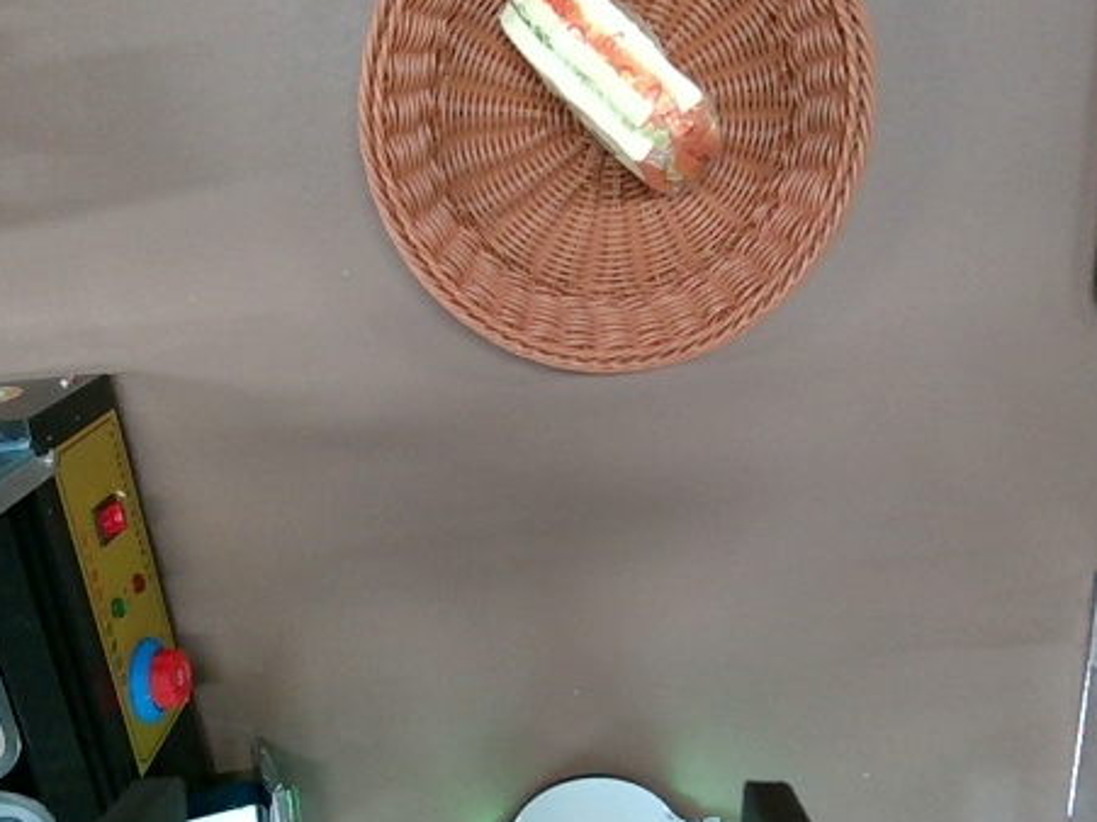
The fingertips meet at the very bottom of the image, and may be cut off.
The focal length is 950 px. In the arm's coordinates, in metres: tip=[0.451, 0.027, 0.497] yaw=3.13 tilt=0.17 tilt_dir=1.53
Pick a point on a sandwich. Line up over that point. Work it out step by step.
Sandwich: pixel (597, 57)
Spot straight below the gripper: (519, 341)
Error right in the picture ≈ 0.044 m
Error up in the picture ≈ 0.157 m
Picture right, in the arm's axes = (cos(yaw), sin(yaw)) = (cos(3.13), sin(3.13)) = (-1.000, 0.012)
Picture up, in the arm's axes = (-sin(yaw), cos(yaw)) = (-0.012, -1.000)
Move = error right × picture right + error up × picture up = 0.044 × (-1.000, 0.012) + 0.157 × (-0.012, -1.000) = (-0.046, -0.156) m
Goal = tip + move = (0.451, 0.027) + (-0.046, -0.156) = (0.405, -0.129) m
Distance to move = √((-0.046)² + (-0.156)²) = 0.163 m
Already lined up (within 0.02 m)? 0.163 ≥ 0.02, so no
